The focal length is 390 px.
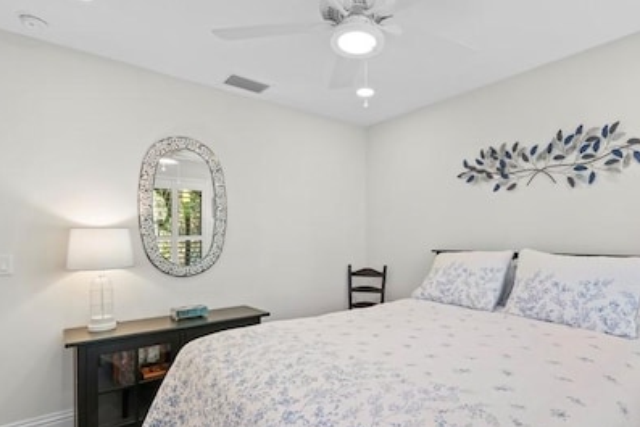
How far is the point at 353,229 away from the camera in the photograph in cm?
429

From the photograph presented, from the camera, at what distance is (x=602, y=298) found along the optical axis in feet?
6.39

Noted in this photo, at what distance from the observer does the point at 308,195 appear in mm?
3974

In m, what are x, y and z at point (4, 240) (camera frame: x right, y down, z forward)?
(-1.92, 0.19, 2.60)

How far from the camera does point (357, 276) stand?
422 centimetres

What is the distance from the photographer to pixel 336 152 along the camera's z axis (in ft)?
13.9

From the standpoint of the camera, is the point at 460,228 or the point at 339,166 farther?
the point at 339,166

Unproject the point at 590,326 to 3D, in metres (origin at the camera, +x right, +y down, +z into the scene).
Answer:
(1.47, 0.61, 1.91)

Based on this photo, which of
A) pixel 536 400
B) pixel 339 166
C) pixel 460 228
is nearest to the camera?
pixel 536 400

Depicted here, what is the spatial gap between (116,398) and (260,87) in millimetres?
2554

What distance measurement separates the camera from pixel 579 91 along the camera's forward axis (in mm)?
2612

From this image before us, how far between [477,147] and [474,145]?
0.04 metres

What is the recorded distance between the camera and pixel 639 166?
229cm

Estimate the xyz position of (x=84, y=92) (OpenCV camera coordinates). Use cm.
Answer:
(-157, -80, 292)

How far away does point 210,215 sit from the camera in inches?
132

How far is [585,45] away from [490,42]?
65 centimetres

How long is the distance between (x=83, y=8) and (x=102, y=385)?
2214 millimetres

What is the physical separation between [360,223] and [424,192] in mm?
904

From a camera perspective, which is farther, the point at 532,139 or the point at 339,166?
the point at 339,166

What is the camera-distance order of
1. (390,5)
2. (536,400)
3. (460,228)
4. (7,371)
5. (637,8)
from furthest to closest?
(460,228) → (7,371) → (637,8) → (390,5) → (536,400)

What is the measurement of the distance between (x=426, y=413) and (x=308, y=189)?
3.06 metres

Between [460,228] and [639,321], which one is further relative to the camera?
[460,228]

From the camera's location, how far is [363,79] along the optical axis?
317 centimetres
